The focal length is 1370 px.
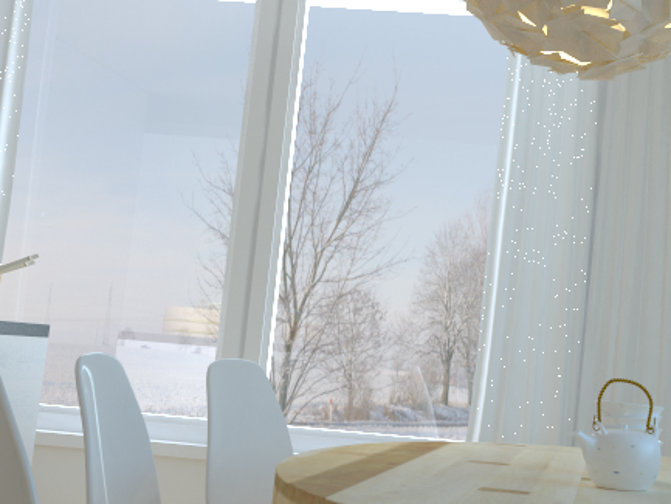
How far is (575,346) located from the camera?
5.05 m

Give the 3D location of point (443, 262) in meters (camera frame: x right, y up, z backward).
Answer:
(0.43, -0.04, -5.39)

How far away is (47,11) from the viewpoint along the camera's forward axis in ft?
19.1

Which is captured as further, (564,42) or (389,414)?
(389,414)

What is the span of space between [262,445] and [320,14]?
7.57 ft

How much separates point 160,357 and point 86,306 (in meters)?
0.37

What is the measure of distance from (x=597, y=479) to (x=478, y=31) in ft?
10.2

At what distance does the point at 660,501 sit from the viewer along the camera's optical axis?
8.05 ft

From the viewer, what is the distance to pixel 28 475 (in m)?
1.96

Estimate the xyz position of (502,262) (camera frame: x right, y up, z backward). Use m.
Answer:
(0.63, -0.04, -5.17)

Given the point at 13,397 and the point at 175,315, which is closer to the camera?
the point at 13,397

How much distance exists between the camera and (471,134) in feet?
17.8

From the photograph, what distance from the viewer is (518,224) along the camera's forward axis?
522 centimetres

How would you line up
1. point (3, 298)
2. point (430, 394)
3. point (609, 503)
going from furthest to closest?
1. point (3, 298)
2. point (430, 394)
3. point (609, 503)

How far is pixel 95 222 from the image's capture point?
224 inches

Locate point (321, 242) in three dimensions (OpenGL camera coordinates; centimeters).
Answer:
(-5, 4, -550)

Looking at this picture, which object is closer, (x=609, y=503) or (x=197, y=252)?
(x=609, y=503)

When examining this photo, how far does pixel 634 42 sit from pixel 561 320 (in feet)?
7.70

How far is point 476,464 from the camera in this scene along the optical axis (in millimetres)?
3013

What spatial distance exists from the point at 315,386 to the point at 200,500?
1.96 ft

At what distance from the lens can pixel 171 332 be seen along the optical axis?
558 centimetres

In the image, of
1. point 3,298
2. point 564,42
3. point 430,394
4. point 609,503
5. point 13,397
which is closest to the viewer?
point 609,503

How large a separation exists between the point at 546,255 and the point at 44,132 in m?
2.13
